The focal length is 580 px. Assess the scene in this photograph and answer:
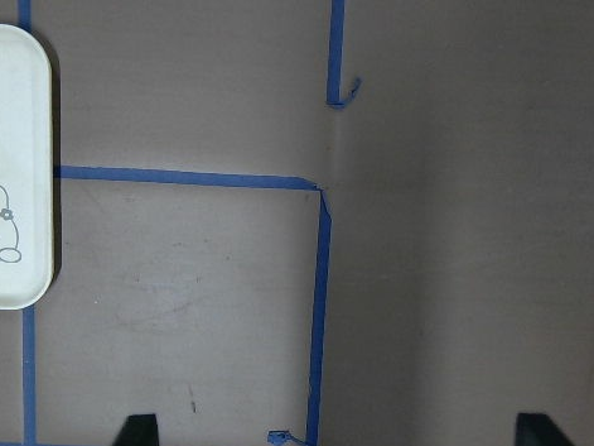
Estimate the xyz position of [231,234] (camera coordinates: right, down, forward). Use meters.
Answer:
(-0.053, 0.009, 0.477)

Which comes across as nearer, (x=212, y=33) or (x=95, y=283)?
(x=212, y=33)

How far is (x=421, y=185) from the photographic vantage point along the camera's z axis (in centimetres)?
47.3

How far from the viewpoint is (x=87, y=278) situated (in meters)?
0.48

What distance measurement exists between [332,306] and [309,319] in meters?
0.02

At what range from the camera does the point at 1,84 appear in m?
0.45

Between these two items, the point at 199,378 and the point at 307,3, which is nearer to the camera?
the point at 307,3

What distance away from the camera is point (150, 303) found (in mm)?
485

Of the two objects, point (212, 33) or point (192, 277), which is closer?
point (212, 33)

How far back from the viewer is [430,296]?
0.49m

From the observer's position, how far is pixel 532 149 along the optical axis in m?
0.47

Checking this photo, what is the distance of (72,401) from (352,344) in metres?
0.24

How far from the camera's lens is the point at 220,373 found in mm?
496

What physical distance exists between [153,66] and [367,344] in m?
0.28

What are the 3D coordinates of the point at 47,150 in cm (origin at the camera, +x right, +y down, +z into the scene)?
(-19.6, -5.6, 45.8)

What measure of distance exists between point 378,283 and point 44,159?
0.29 meters

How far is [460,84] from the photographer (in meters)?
0.46

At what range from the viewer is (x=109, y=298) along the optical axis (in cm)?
48.3

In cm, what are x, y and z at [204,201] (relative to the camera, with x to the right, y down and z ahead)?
(-7.4, -1.7, 47.2)

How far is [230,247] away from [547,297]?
0.880 ft

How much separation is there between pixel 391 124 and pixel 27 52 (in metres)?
0.29
